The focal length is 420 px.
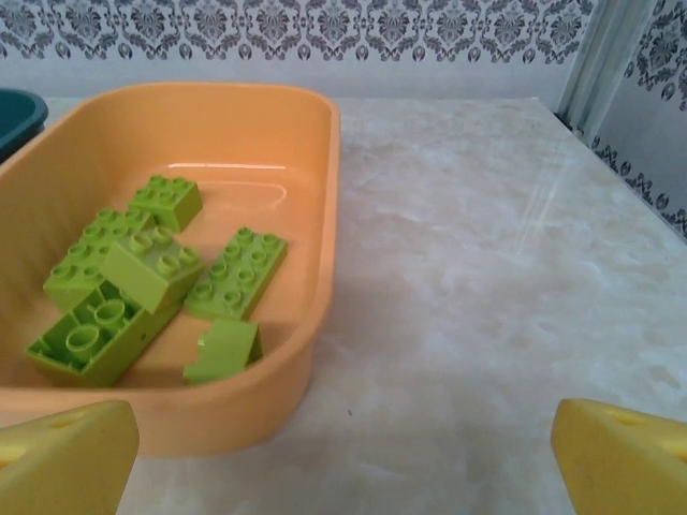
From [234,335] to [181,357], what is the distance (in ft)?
0.147

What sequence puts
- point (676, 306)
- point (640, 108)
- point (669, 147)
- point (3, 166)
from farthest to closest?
point (640, 108), point (669, 147), point (676, 306), point (3, 166)

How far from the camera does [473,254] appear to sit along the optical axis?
0.266 metres

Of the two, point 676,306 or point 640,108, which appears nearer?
point 676,306

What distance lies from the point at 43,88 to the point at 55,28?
0.065 m

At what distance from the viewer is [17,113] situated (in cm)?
27.1

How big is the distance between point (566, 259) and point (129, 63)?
1.440 ft

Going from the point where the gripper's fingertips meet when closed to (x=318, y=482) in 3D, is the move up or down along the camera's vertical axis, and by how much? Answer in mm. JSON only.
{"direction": "down", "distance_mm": 50}

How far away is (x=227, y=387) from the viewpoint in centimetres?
12.1

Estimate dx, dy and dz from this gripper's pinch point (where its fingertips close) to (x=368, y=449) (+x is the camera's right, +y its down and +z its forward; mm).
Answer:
(10, 42, 80)

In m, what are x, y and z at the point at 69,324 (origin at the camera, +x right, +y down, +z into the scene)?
(-0.122, 0.028, 0.187)

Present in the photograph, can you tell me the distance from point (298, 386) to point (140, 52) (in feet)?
1.338

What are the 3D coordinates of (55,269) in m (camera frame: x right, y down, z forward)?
(-0.145, 0.004, 0.210)

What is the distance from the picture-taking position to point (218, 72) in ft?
1.426

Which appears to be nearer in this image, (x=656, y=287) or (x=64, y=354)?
(x=64, y=354)

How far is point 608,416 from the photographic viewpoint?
7.9cm

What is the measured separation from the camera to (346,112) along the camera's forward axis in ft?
1.389

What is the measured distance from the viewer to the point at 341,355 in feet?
0.680

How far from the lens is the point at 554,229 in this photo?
28.9 centimetres

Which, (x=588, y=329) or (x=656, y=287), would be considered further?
(x=656, y=287)

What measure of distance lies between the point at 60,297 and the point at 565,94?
20.18 inches

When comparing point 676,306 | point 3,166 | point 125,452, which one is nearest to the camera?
point 125,452

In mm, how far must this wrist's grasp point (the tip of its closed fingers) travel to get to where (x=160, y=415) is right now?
61

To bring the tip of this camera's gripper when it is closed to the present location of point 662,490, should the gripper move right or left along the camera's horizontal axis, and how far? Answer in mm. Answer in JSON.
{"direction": "right", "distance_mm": 48}

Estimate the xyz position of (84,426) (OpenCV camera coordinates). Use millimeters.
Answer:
(-47, 30, 76)

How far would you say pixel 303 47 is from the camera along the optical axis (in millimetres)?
424

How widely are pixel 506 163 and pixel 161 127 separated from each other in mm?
273
